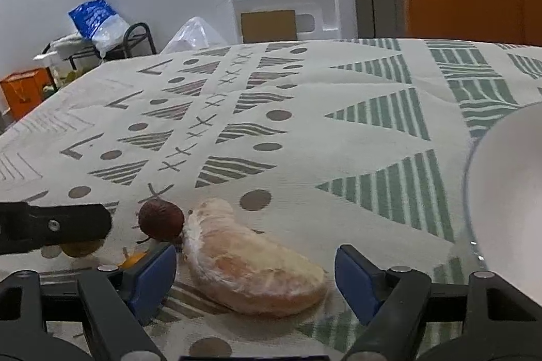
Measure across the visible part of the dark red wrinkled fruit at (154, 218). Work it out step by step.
Real size ≈ 2.6 cm
Opposite edges: (137, 215), (183, 224)
Apparent size = √((183 - 137)² + (224 - 215)²) = 47 px
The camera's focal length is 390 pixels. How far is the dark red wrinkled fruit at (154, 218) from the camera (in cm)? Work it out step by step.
Depth = focal length × real size / apparent size = 390 × 2.6 / 47 = 21.6 cm
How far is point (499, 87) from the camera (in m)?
0.268
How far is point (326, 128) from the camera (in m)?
0.264
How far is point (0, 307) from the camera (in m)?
0.070
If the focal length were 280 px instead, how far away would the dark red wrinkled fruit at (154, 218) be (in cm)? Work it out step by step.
Depth = focal length × real size / apparent size = 280 × 2.6 / 47 = 15.5 cm
